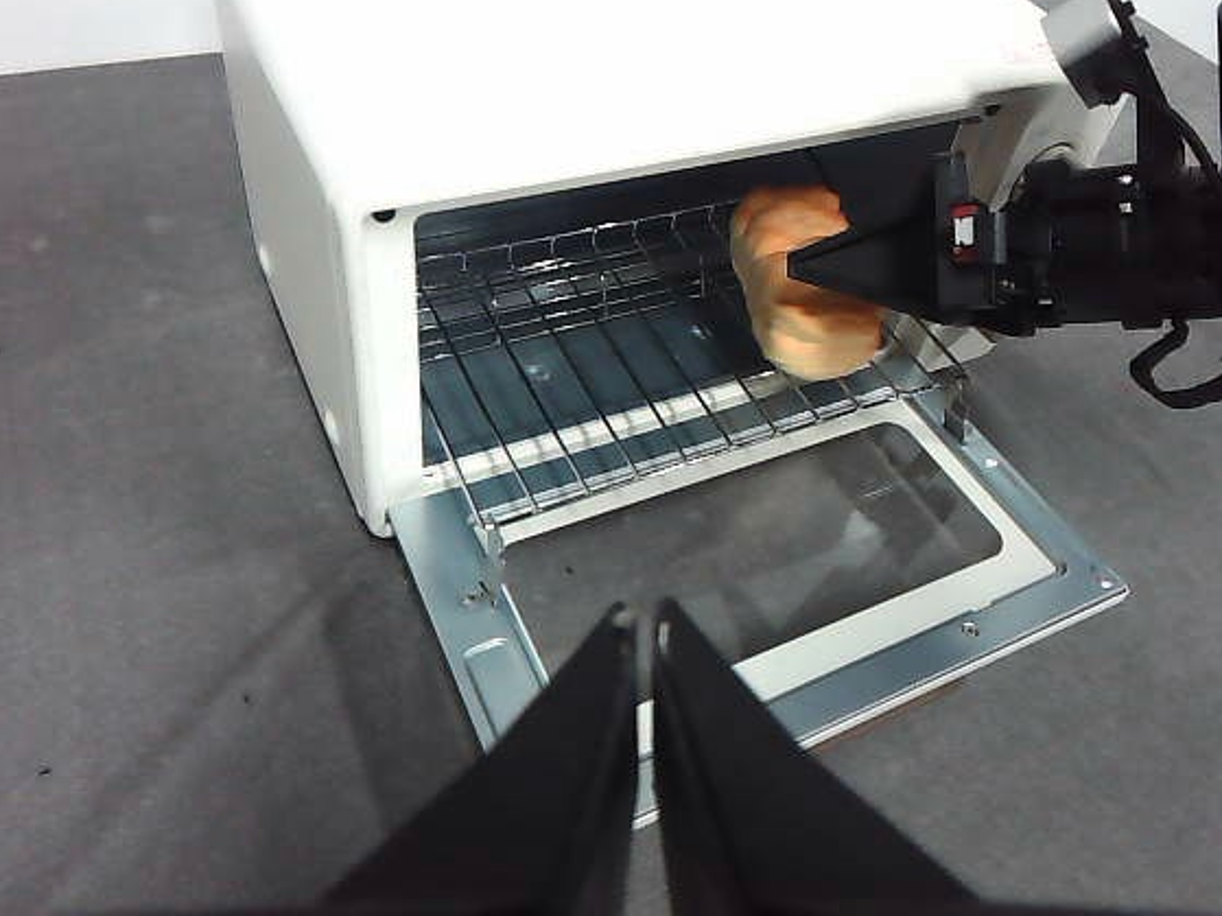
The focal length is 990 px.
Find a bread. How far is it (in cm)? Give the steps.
Location: (820, 335)
Edges: (765, 188), (838, 375)
Apparent size = sqrt((838 - 765)^2 + (375 - 188)^2) = 201 px
True size: about 10.1 cm
Depth = focal length * true size / apparent size = 990 * 10.1 / 201 = 49.7 cm
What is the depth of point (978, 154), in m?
0.442
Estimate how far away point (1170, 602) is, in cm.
50.0
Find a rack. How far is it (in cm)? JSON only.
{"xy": [593, 363], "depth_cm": 52.1}
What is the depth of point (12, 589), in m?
0.412
